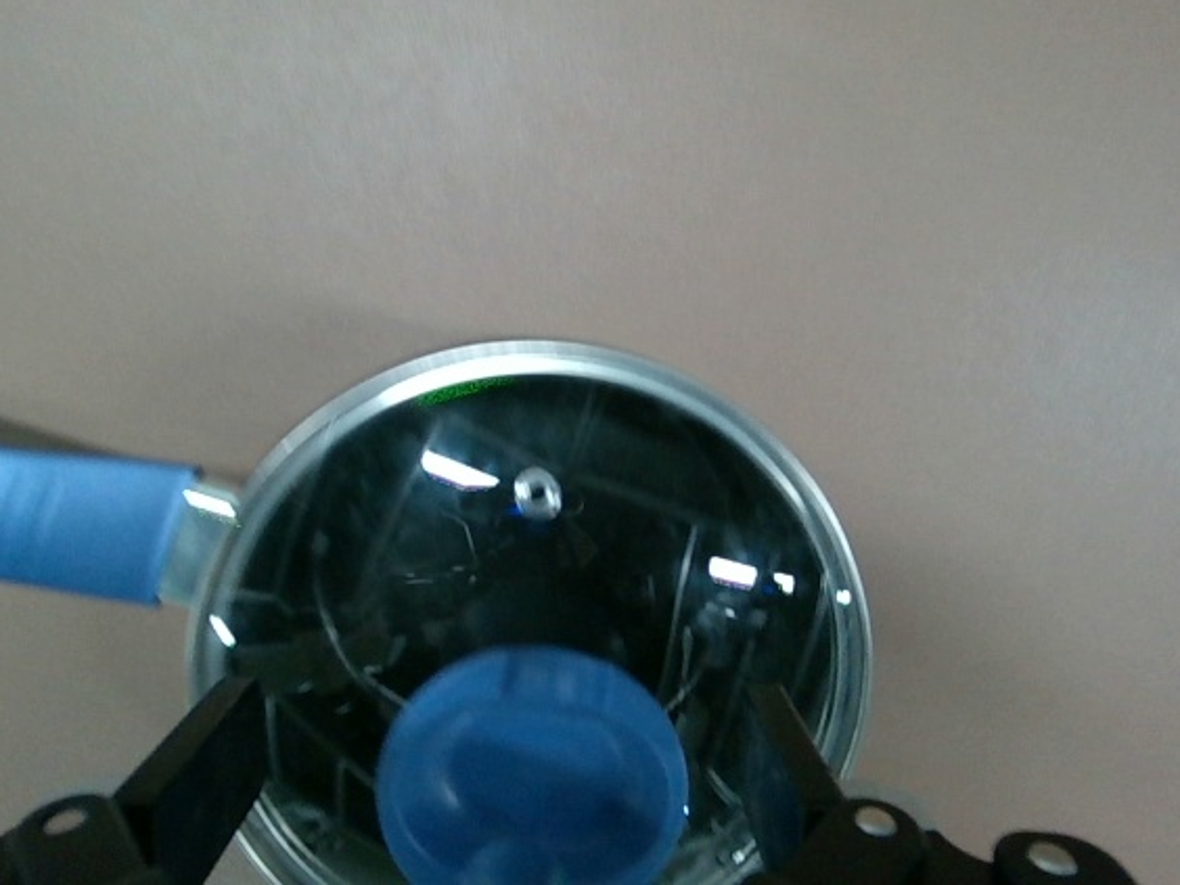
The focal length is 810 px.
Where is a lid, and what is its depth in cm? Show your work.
Pixel: (517, 492)
Opposite edges: (197, 614), (864, 610)
Span in the image = sqrt((864 - 197)^2 + (614 - 610)^2) = 667 px
Actual span ≈ 17.4 cm
Distance from the camera = focal length * actual span / span in the image = 810 * 17.4 / 667 = 21.1 cm
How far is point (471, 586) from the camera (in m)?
0.202
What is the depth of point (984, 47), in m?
0.277
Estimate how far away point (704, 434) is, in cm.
20.8
